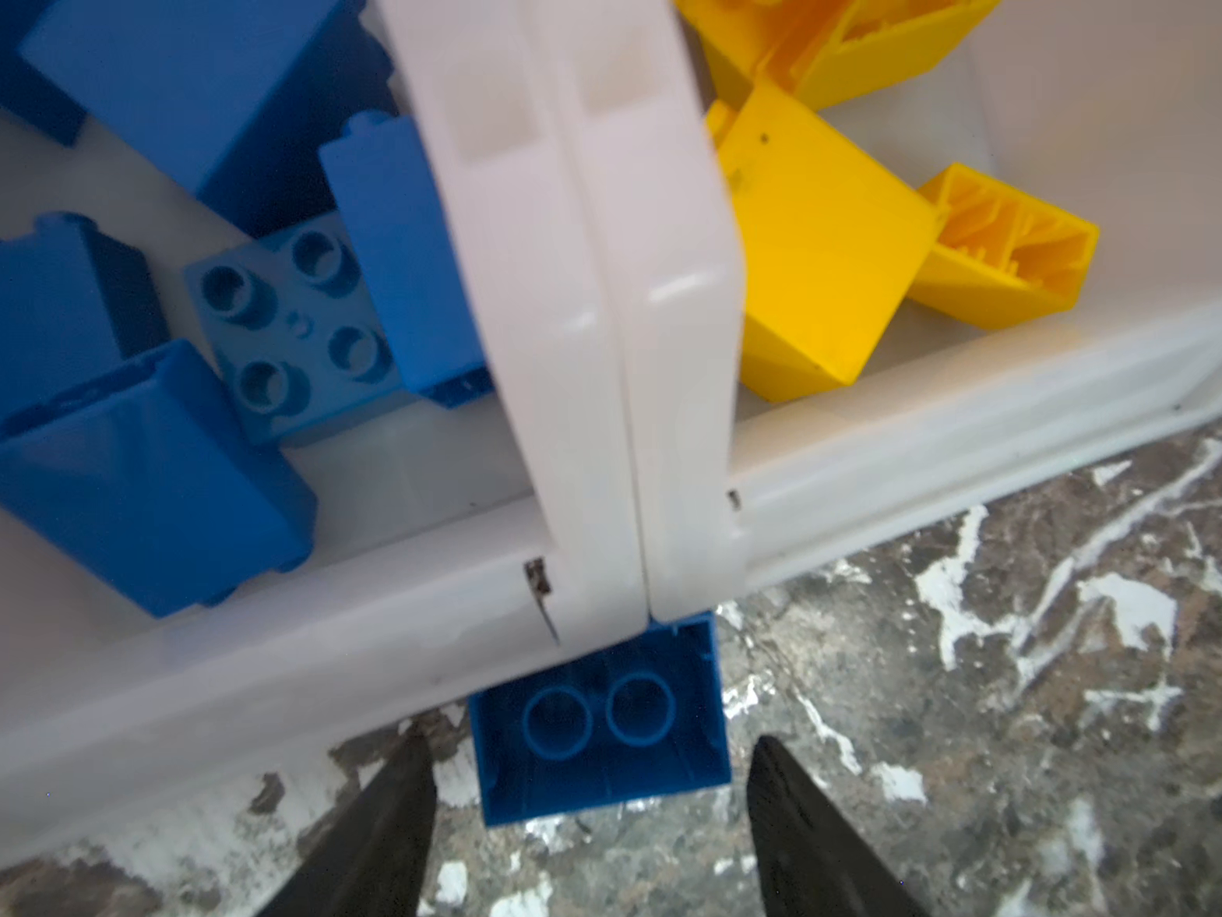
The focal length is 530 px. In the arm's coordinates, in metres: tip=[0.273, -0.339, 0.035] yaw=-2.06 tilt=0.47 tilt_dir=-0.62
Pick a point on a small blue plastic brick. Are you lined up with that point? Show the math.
Small blue plastic brick: at (610, 728)
Spot straight below the gripper: (581, 750)
Offset right in the picture ≈ 0.005 m
Offset up in the picture ≈ 0.003 m
Picture right, in the arm's axes = (cos(yaw), sin(yaw)) = (cos(-2.06), sin(-2.06)) = (-0.470, -0.883)
Picture up, in the arm's axes = (-sin(yaw), cos(yaw)) = (0.883, -0.470)
Move = offset right × picture right + offset up × picture up = 0.005 × (-0.470, -0.883) + 0.003 × (0.883, -0.470) = (0.000, -0.006) m
Target = tip + move = (0.273, -0.339) + (0.000, -0.006) = (0.273, -0.345) m
Length of the move = √(0.000² + (-0.006)²) = 0.006 m
Lined up (within 0.02 m)? 0.006 < 0.02, so yes
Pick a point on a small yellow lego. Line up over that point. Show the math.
Small yellow lego: at (1005, 267)
Spot straight below the gripper: (581, 750)
Offset right in the picture ≈ 0.078 m
Offset up in the picture ≈ 0.085 m
Picture right, in the arm's axes = (cos(yaw), sin(yaw)) = (cos(-2.06), sin(-2.06)) = (-0.470, -0.883)
Picture up, in the arm's axes = (-sin(yaw), cos(yaw)) = (0.883, -0.470)
Move = offset right × picture right + offset up × picture up = 0.078 × (-0.470, -0.883) + 0.085 × (0.883, -0.470) = (0.038, -0.109) m
Target = tip + move = (0.273, -0.339) + (0.038, -0.109) = (0.311, -0.448) m
Length of the move = √(0.038² + (-0.109)²) = 0.115 m
Already lined up (within 0.02 m)? 0.115 ≥ 0.02, so no
